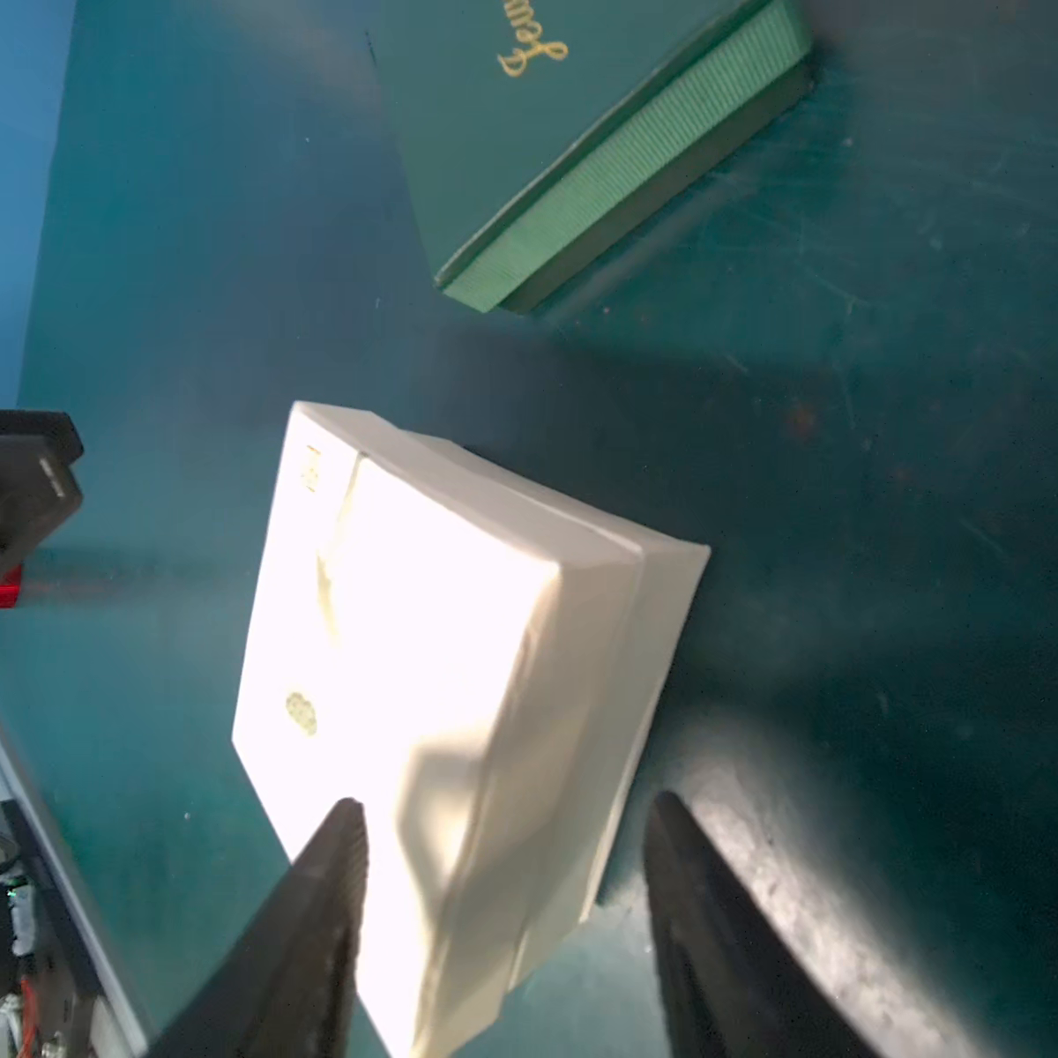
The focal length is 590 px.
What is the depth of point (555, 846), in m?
0.117
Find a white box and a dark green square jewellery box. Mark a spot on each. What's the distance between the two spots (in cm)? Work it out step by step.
White box: pixel (467, 614), depth ≈ 9.8 cm
Dark green square jewellery box: pixel (561, 108), depth ≈ 12.1 cm
Offset in the image plane ≈ 9.4 cm
Depth offset = 12.1 - 9.8 = 2.3 cm
Total distance = √(offset in the image plane² + depth offset²) = √(9.4² + 2.3²) = 9.7 cm
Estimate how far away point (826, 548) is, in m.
0.114
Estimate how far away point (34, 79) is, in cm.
51.3
